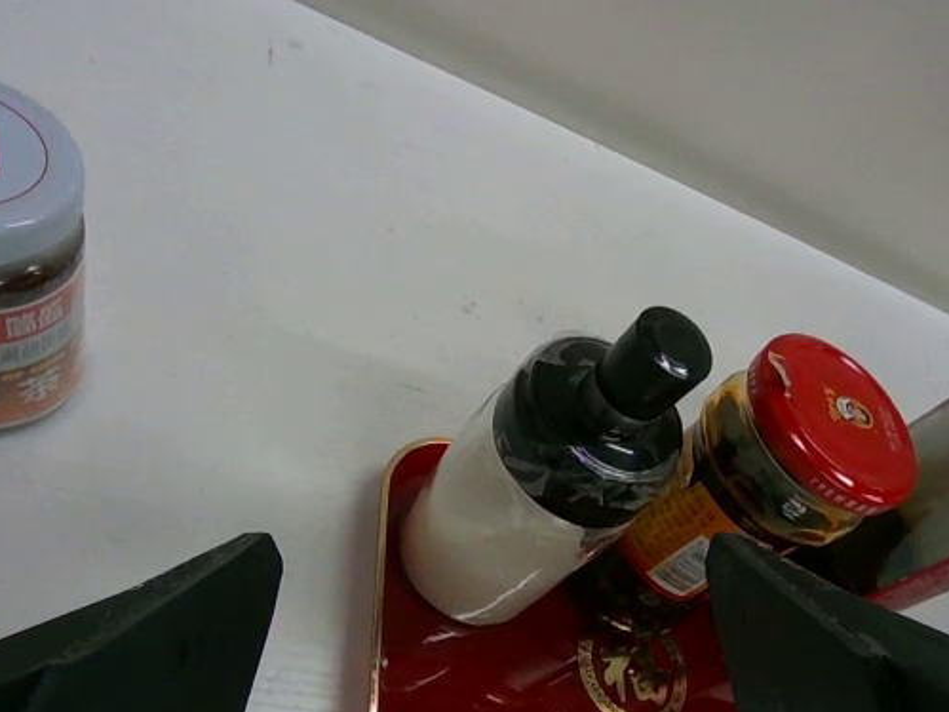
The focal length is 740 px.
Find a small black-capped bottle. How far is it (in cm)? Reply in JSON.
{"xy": [571, 448], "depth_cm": 20.9}
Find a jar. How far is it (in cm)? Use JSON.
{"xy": [0, 166], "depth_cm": 19.2}
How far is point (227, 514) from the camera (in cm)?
27.2
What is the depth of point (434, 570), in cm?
27.1
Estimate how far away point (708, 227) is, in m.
0.547
